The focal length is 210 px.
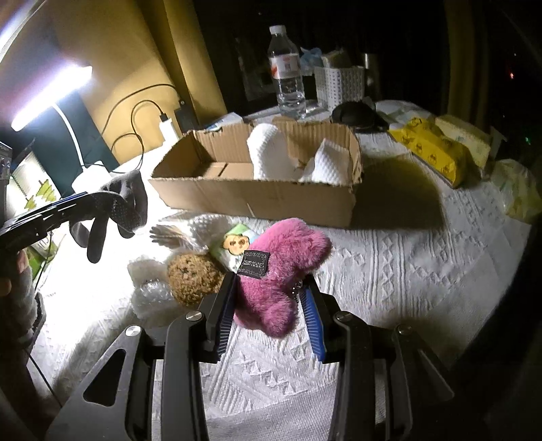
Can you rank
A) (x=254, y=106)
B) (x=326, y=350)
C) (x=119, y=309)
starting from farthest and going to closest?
(x=254, y=106) → (x=119, y=309) → (x=326, y=350)

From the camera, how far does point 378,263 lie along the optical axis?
0.187m

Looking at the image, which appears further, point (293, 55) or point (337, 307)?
point (293, 55)

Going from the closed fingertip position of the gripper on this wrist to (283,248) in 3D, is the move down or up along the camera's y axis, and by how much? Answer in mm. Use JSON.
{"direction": "up", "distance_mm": 22}

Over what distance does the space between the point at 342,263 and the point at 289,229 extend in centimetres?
10.8

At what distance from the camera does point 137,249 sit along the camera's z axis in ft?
0.822

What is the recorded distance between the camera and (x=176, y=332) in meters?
0.065

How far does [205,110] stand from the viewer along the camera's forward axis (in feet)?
1.384

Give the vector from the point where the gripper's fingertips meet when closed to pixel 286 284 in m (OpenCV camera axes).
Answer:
(0.008, -0.005, -0.027)

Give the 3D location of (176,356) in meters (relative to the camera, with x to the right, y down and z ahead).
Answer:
(-0.031, 0.045, 0.054)

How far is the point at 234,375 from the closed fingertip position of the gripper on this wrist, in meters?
0.099

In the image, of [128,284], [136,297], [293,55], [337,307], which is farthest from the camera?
[293,55]

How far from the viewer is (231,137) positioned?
0.305 metres

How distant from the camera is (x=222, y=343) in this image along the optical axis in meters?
0.072

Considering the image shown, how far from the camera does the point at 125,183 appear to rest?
0.193 metres

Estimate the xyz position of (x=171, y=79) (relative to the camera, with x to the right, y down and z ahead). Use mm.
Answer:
(-202, -297, 327)

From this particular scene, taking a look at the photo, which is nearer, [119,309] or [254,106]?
[119,309]

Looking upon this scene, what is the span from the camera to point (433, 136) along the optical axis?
0.753 ft

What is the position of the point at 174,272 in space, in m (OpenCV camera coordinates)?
(-0.091, 0.049, 0.185)

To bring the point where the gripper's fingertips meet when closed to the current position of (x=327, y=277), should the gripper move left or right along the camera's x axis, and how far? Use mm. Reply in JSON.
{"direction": "right", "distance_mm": 56}

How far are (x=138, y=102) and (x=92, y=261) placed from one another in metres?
0.355

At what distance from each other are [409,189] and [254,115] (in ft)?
1.297

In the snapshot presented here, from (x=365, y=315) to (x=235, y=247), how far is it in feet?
0.453

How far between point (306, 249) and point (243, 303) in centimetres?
4.3

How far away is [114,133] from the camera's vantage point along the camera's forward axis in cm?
36.4

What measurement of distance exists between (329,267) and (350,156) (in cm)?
14.3

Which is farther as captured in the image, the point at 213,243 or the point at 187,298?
the point at 213,243
